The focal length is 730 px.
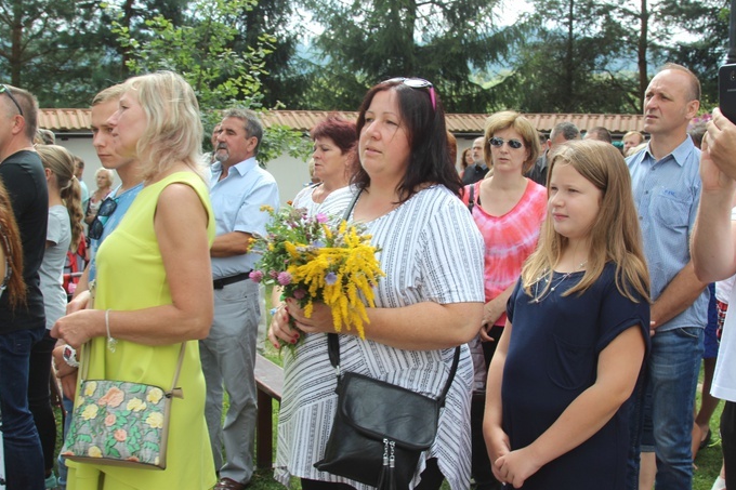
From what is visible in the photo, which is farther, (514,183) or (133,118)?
(514,183)

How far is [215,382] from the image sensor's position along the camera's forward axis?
15.3 ft

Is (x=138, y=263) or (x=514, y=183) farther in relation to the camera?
(x=514, y=183)

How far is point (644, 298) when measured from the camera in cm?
252

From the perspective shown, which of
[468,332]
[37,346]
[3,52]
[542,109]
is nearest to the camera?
[468,332]

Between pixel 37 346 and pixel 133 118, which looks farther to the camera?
pixel 37 346

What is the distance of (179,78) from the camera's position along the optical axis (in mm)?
2752

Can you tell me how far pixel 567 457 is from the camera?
2.49 m

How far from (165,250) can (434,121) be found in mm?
1019

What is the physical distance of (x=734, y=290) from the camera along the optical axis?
8.48 ft

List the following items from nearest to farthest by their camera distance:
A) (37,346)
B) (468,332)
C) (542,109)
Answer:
(468,332)
(37,346)
(542,109)

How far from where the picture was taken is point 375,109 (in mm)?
2543

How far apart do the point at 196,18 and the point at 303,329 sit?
7.71m

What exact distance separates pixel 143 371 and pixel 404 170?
1.13 meters

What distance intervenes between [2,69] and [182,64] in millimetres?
23839

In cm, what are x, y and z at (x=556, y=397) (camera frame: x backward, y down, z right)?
(-251, 52, 65)

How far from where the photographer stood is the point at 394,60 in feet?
99.2

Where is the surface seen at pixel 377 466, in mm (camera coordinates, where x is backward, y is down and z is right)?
(-2206, 666, 28)

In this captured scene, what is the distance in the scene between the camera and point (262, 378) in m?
5.03

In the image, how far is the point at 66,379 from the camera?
2.96 meters

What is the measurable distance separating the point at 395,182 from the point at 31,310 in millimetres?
2134

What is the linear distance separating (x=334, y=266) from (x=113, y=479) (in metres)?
1.14

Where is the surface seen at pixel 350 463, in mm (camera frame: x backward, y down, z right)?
(-2221, 661, -54)
